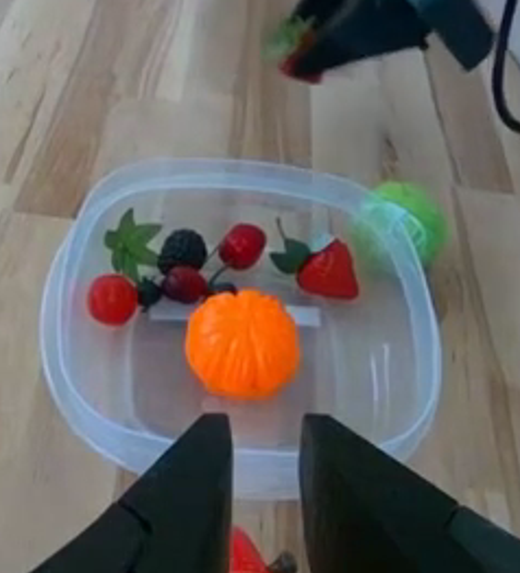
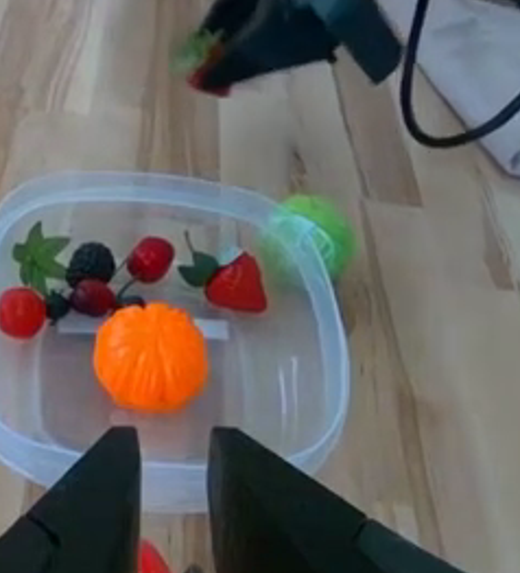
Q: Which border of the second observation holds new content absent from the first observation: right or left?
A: right
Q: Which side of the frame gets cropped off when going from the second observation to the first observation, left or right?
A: right
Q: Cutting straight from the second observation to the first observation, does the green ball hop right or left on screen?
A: right
